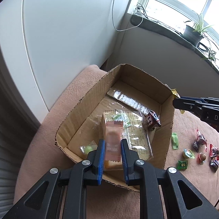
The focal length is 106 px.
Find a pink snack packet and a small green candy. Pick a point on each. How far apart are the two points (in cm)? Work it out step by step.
Pink snack packet: pixel (113, 139), depth ≈ 12.1 cm
Small green candy: pixel (88, 148), depth ≈ 17.5 cm
Gap across the image ≈ 5.2 cm
Depth gap = 17.5 - 12.1 = 5.4 cm
Total distance = sqrt(gap across the image^2 + depth gap^2) = sqrt(5.2^2 + 5.4^2) = 7.5 cm
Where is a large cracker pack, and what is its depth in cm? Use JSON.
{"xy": [135, 132], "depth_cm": 18.6}
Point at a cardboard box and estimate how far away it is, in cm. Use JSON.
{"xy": [87, 102], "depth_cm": 19.2}
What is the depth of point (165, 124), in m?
0.216
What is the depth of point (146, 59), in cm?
61.7
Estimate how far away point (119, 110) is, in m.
0.209
